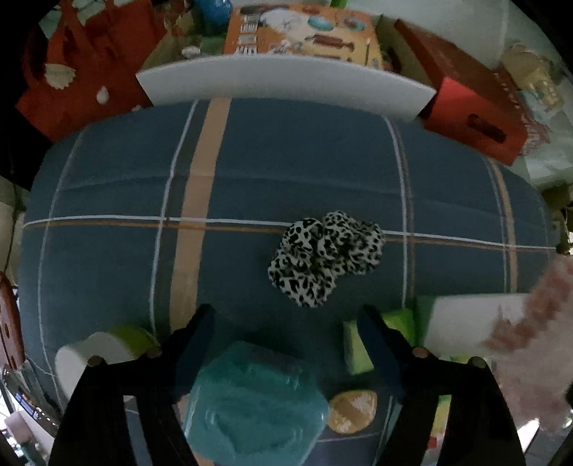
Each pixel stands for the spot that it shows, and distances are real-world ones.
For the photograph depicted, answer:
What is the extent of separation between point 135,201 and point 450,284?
0.35 meters

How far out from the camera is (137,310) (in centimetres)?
17.2

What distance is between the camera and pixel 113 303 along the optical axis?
0.558ft

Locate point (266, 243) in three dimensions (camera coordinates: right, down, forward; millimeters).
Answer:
(-17, 9, 195)

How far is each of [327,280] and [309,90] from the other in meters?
0.24

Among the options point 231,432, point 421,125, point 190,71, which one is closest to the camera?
point 231,432

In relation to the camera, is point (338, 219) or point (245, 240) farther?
point (245, 240)

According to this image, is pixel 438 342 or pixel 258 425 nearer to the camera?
pixel 258 425

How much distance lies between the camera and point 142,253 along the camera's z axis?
7.27 inches

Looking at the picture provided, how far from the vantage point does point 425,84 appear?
23.4 cm

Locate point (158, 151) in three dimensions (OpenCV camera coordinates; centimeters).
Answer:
(-13.9, -9.2, 20.9)

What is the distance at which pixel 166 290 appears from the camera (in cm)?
18.0

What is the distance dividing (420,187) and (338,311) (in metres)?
0.17

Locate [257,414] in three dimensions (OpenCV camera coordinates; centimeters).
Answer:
(-1.6, 9.6, 9.0)

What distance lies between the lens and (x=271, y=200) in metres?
0.20

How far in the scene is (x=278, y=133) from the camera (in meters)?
0.22

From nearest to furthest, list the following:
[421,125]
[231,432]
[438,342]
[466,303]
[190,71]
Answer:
[231,432] → [438,342] → [466,303] → [190,71] → [421,125]

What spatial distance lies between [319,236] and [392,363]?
0.11 m

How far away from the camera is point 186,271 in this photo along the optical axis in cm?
18.5

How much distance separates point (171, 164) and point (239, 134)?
3.05 inches

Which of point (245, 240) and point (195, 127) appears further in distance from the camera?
point (195, 127)

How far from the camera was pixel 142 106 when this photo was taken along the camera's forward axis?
0.26 m

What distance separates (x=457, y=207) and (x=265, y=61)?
0.952ft
